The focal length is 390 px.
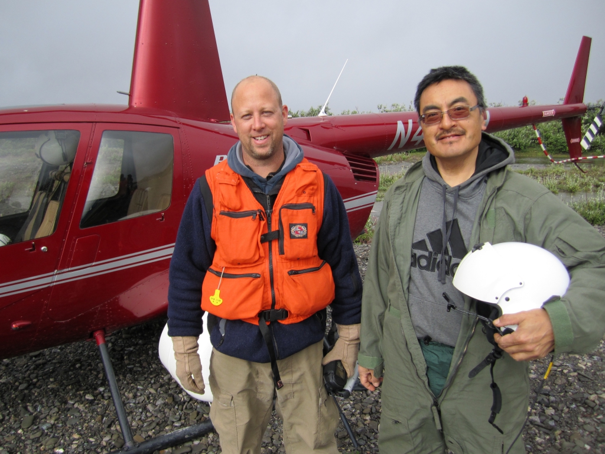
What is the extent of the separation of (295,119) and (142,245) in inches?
98.0

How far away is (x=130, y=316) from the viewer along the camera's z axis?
112 inches

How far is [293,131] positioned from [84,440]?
326cm

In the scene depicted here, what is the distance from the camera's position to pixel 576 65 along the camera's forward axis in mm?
9234

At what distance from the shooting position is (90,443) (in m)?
2.51

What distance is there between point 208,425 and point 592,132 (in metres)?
12.5

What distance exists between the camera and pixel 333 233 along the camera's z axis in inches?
71.3

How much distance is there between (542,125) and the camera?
22.2m

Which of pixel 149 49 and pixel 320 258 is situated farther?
pixel 149 49

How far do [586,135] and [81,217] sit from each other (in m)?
12.5

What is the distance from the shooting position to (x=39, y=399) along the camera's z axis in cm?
290

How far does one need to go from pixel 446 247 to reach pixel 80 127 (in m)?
2.37

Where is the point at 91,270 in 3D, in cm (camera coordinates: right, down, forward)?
(-138, 28, 254)

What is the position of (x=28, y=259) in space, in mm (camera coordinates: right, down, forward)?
(-1632, 195, 2318)

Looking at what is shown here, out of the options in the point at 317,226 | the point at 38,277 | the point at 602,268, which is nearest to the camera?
the point at 602,268

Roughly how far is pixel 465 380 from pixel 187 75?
3.49 metres

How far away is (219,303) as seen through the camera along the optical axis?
5.34ft

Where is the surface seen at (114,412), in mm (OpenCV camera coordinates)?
(-1340, 1319, 2777)

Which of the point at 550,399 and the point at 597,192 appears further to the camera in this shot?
the point at 597,192

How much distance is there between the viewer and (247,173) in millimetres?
1674

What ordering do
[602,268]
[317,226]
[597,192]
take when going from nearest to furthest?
1. [602,268]
2. [317,226]
3. [597,192]

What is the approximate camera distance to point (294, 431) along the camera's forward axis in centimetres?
186

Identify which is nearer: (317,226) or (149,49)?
(317,226)
